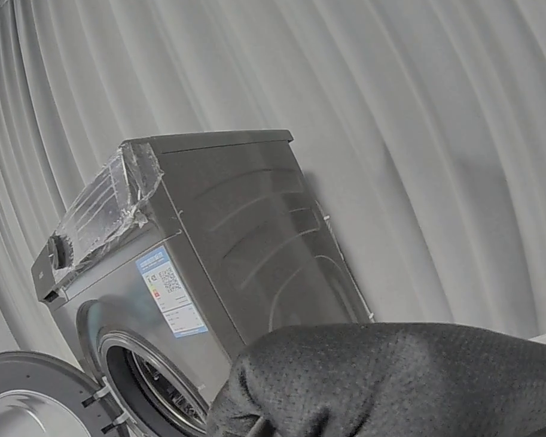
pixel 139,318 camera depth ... 41.9 centimeters
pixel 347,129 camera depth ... 79.3 centimeters
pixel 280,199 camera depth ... 54.4 centimeters
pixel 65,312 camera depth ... 59.1 centimeters
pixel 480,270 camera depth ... 70.4 centimeters
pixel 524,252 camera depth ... 59.3 centimeters
